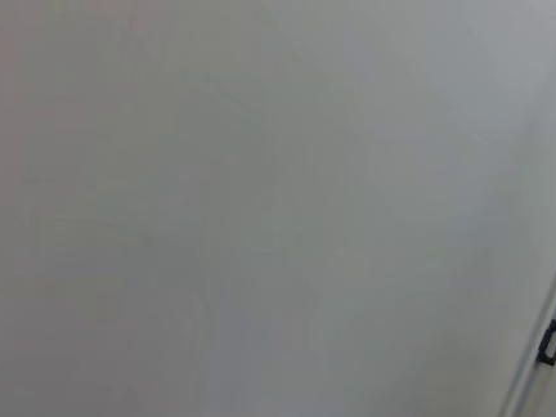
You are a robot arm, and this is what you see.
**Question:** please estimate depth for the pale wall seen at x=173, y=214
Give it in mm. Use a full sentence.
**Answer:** The pale wall seen at x=173, y=214 lies at roughly 443 millimeters from the camera.

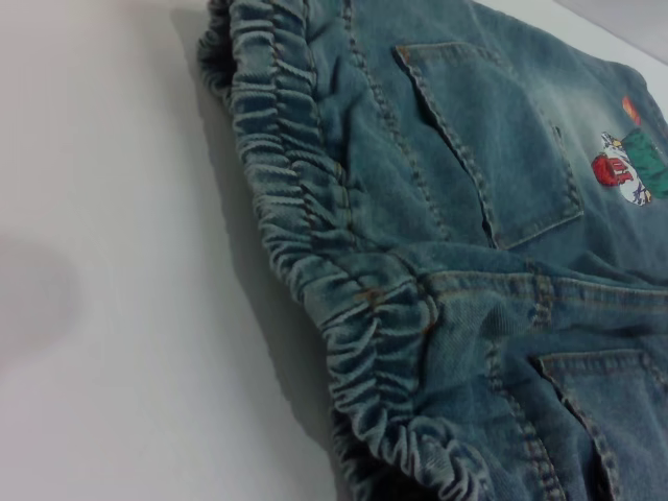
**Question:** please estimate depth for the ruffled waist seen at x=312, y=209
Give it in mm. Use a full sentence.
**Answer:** The ruffled waist seen at x=312, y=209 lies at roughly 226 millimeters from the camera.

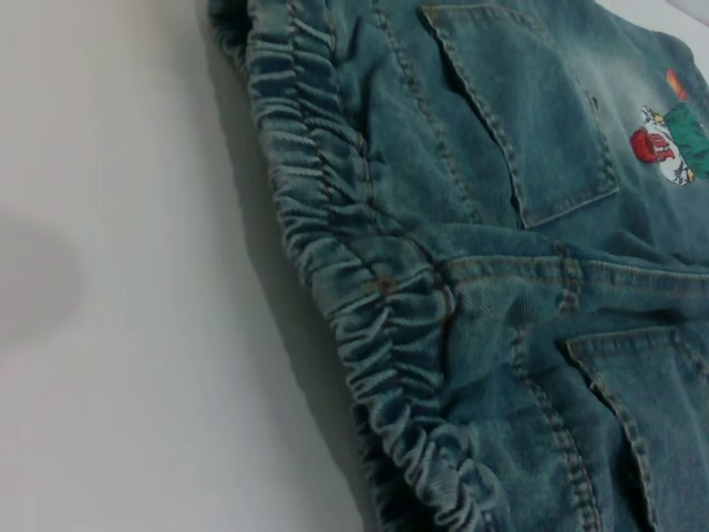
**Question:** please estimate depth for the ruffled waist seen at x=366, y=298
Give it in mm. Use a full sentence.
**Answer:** The ruffled waist seen at x=366, y=298 lies at roughly 212 millimeters from the camera.

